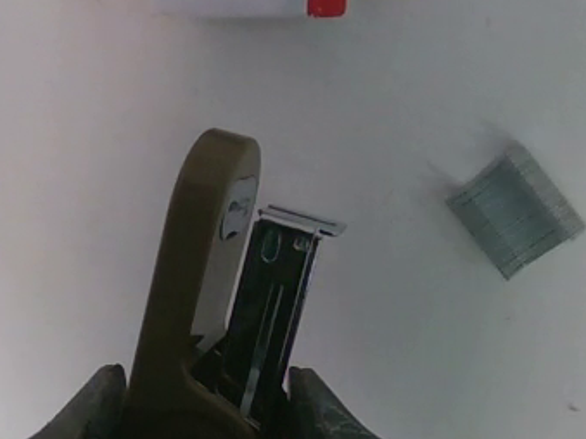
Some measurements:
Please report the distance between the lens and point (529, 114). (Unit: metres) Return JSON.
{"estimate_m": 0.121}

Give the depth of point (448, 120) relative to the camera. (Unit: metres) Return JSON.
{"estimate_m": 0.129}

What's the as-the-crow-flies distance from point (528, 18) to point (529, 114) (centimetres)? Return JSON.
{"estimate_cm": 1.4}

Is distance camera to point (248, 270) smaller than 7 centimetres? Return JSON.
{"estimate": false}

